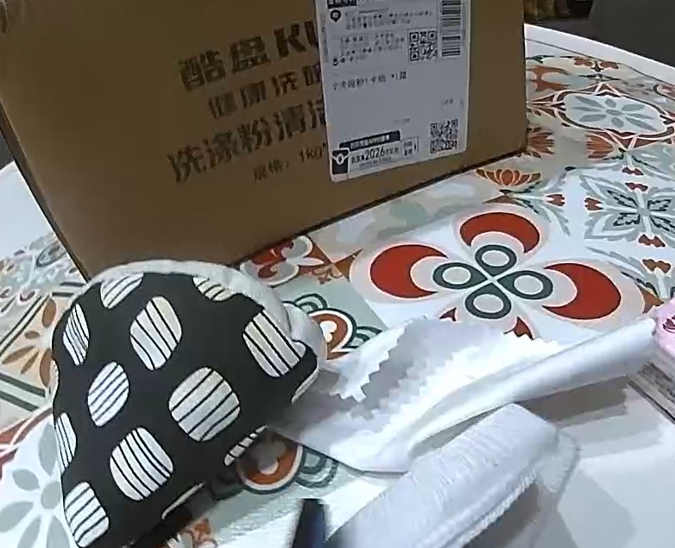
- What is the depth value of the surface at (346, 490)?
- The depth is 139 mm.
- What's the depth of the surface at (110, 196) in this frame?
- Looks like 196 mm.
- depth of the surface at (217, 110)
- The surface at (217, 110) sits about 199 mm away.
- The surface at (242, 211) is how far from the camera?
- It's 227 mm away.
